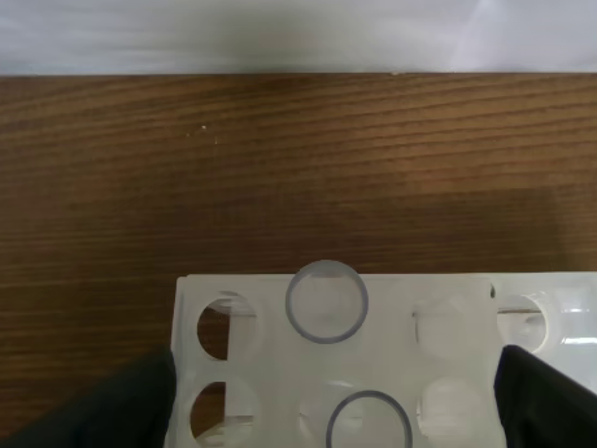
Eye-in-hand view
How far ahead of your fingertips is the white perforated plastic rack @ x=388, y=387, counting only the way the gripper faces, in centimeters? That'd be 1.7 centimeters.
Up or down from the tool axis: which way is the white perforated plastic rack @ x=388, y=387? Move down.
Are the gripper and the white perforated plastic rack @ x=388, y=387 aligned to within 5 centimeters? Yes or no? Yes.
